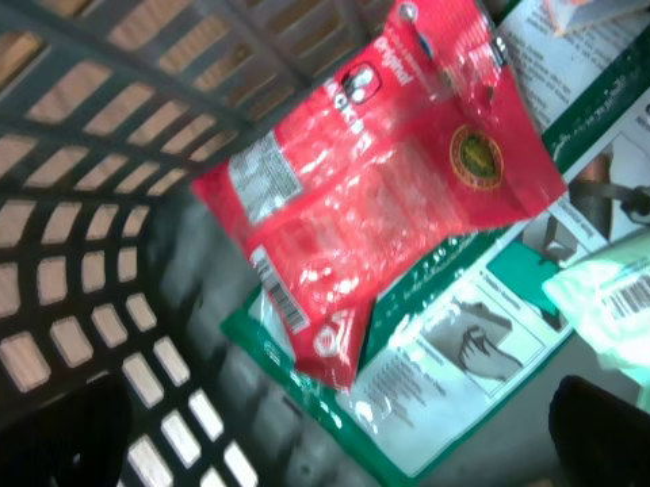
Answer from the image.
When you look at this picture and think about how far things are from the camera, which would you say is nearer, the spot at [570, 402] or the spot at [198, 307]? Weighing the spot at [570, 402] against the spot at [198, 307] for camera distance, the nearer is the spot at [570, 402].
What's the depth to the spot at [118, 463]? Roughly is fine. From the lens, the spot at [118, 463] is about 9 cm away.
Along the viewing direction, how far away is the spot at [520, 80]? Roughly is fine. Looking through the camera, the spot at [520, 80] is about 20 cm away.
For this image, is the spot at [442, 181] less than 7.4 cm away from the camera? Write 1 for yes and 0 for no. 0
Would the spot at [538, 184] be more than 30 cm from the camera in this shot? Write 1 for yes and 0 for no. 0
